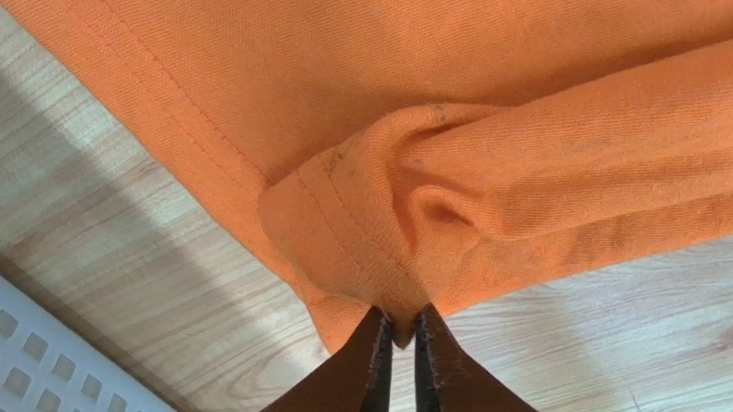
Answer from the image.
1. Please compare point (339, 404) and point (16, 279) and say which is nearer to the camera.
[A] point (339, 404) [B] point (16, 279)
A
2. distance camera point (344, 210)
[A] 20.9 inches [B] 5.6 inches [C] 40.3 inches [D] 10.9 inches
B
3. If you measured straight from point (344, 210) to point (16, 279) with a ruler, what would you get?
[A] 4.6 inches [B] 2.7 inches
A
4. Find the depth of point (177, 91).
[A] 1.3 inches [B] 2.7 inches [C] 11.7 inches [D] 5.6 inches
D
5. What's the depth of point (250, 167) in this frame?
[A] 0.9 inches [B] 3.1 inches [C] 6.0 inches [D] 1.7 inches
C
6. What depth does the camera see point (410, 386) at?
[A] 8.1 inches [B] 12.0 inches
A
